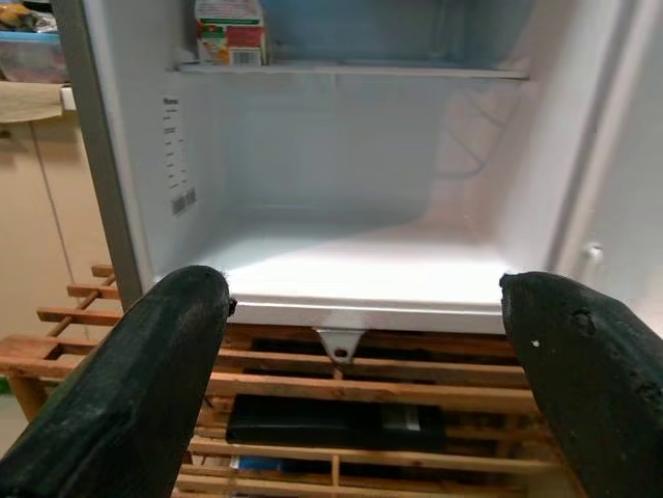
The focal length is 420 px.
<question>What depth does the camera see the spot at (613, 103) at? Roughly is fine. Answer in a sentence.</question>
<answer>The depth at the spot at (613, 103) is 11 inches.</answer>
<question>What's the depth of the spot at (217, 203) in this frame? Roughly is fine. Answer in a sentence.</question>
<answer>The distance between the lens and the spot at (217, 203) is 20 inches.</answer>
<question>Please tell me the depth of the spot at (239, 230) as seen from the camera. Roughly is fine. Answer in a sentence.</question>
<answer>The spot at (239, 230) has a depth from the camera of 20 inches.</answer>
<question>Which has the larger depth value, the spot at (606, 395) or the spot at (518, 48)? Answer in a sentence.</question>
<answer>For the spot at (606, 395) versus the spot at (518, 48), the deeper object is the spot at (518, 48).</answer>
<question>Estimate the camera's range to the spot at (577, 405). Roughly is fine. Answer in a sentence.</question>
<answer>From the look of it, the spot at (577, 405) is 3 inches from the camera.</answer>
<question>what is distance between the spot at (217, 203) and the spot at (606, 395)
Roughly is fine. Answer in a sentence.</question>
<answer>distance from the spot at (217, 203) to the spot at (606, 395) is roughly 19 inches</answer>
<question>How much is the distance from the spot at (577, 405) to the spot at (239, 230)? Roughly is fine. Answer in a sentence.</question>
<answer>The distance from the spot at (577, 405) to the spot at (239, 230) is 18 inches.</answer>
